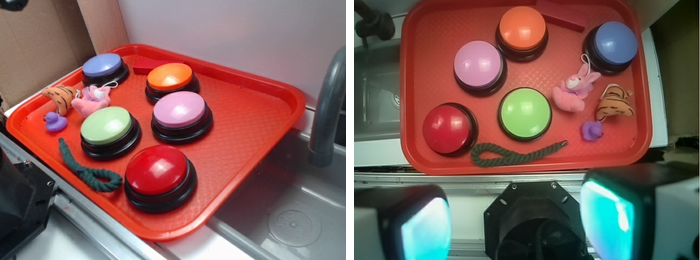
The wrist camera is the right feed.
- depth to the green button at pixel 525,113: 10 inches
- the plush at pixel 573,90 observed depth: 11 inches
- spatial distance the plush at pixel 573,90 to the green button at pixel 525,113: 3 inches
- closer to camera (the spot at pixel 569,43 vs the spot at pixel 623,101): The spot at pixel 623,101
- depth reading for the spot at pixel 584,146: 12 inches
